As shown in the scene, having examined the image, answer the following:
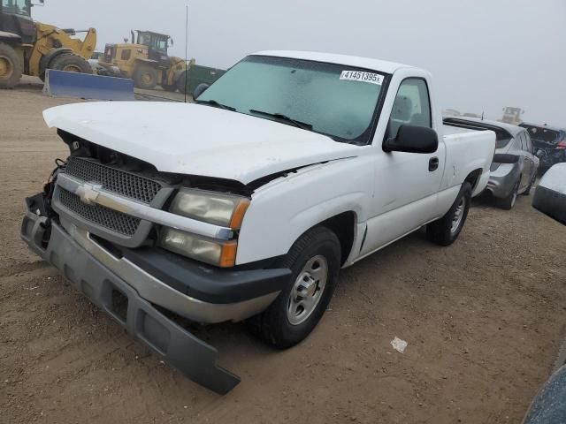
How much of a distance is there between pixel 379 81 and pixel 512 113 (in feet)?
107

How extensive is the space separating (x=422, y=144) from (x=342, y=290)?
1495 millimetres

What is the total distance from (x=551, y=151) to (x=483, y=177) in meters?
8.60

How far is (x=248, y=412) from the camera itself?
2512 mm

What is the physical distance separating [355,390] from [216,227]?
1.42 meters

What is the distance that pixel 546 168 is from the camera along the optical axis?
13195 millimetres

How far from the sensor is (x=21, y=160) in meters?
6.70

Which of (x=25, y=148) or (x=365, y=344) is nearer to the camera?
(x=365, y=344)

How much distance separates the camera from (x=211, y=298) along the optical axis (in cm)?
217

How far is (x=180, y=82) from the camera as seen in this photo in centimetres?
2506

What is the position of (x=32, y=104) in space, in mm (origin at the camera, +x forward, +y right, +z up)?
(12852, -7027, 3012)

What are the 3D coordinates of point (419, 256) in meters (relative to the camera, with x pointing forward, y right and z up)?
(5.25, 1.57, -0.51)

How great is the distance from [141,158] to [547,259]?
566cm

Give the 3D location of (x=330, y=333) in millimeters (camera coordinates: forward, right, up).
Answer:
(3367, 347, -893)

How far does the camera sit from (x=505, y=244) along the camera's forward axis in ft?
20.9

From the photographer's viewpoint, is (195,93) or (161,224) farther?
(195,93)

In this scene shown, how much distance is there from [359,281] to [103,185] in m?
2.55

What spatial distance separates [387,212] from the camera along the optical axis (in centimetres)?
371

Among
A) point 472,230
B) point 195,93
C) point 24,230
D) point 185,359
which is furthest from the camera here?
point 472,230

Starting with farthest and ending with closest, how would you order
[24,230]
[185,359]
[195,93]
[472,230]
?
[472,230]
[195,93]
[24,230]
[185,359]

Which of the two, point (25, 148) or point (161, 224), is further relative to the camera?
point (25, 148)

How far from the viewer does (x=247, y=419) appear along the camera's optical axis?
2.47 metres

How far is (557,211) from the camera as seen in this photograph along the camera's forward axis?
1959 millimetres
